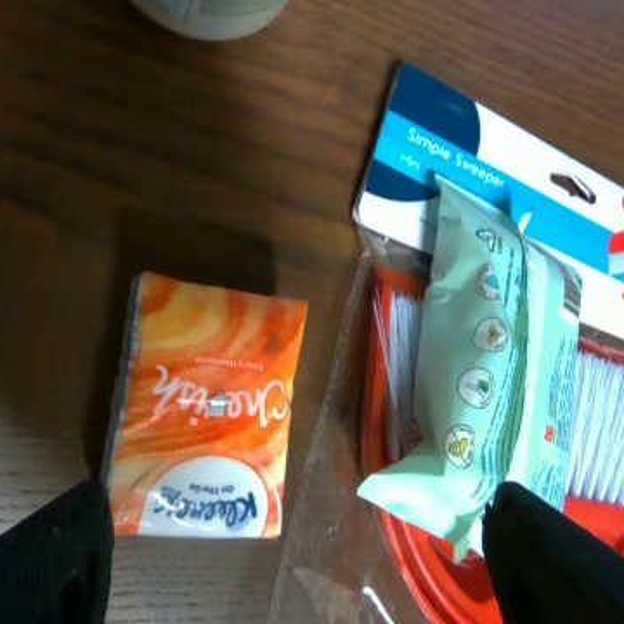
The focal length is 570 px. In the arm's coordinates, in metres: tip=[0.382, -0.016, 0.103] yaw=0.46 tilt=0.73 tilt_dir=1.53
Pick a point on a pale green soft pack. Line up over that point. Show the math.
Pale green soft pack: at (486, 375)
Spot straight below the gripper: (196, 469)
Offset right in the image ≈ 0.088 m
Offset up in the image ≈ 0.028 m
Image right, in the arm's axes = (cos(yaw), sin(yaw)) = (cos(0.46), sin(0.46)) = (0.896, 0.444)
Image up, in the arm's axes = (-sin(yaw), cos(yaw)) = (-0.444, 0.896)
Move = offset right × image right + offset up × image up = 0.088 × (0.896, 0.444) + 0.028 × (-0.444, 0.896) = (0.066, 0.064) m
New position = tip + move = (0.382, -0.016) + (0.066, 0.064) = (0.448, 0.048) m
Length of the move = √(0.066² + 0.064²) = 0.092 m
Lined up before the move (within 0.02 m)? 0.092 ≥ 0.02, so no
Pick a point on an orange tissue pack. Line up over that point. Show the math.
Orange tissue pack: at (203, 408)
Spot straight below the gripper: (196, 469)
Offset right in the image ≈ 0.000 m
Offset up in the image ≈ 0.017 m
Image right, in the arm's axes = (cos(yaw), sin(yaw)) = (cos(0.46), sin(0.46)) = (0.896, 0.444)
Image up, in the arm's axes = (-sin(yaw), cos(yaw)) = (-0.444, 0.896)
Move = offset right × image right + offset up × image up = 0.000 × (0.896, 0.444) + 0.017 × (-0.444, 0.896) = (-0.008, 0.015) m
New position = tip + move = (0.382, -0.016) + (-0.008, 0.015) = (0.374, -0.001) m
Length of the move = √((-0.008)² + 0.015²) = 0.017 m
Lined up before the move (within 0.02 m)? 0.017 < 0.02, so yes
